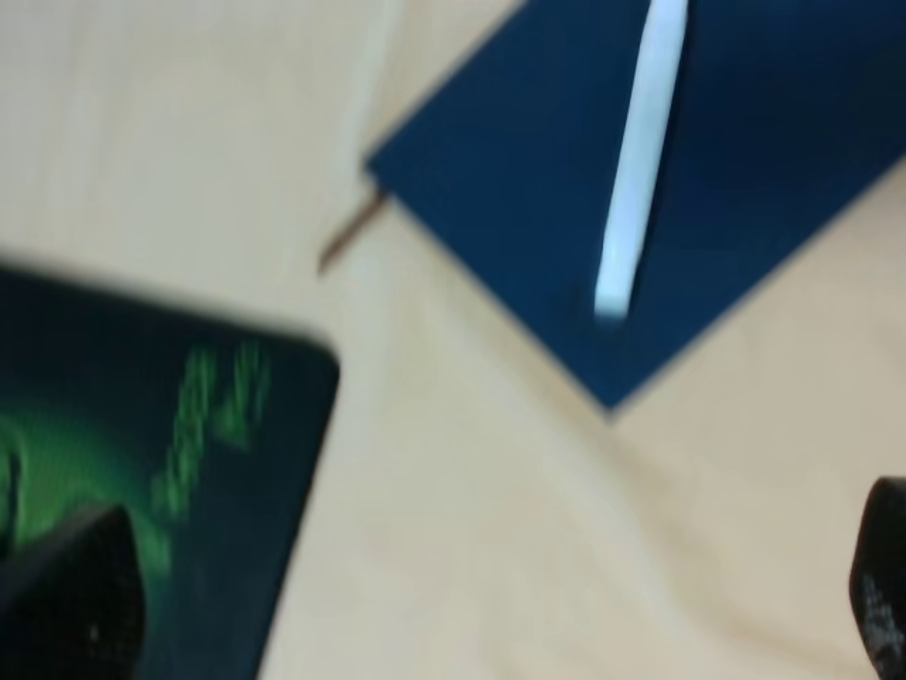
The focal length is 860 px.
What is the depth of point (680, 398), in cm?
36.9
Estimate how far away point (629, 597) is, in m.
0.376
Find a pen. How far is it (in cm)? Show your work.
Location: (640, 156)
Opposite edges: (619, 155), (658, 163)
Span in the image = √((658 − 619)² + (163 − 155)²) = 40 px
True span ≈ 1.6 cm
Distance from the camera = focal length × true span / span in the image = 860 × 1.6 / 40 = 34.4 cm
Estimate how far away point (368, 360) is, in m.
0.387
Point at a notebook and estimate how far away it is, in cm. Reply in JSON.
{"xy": [794, 170], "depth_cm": 34.9}
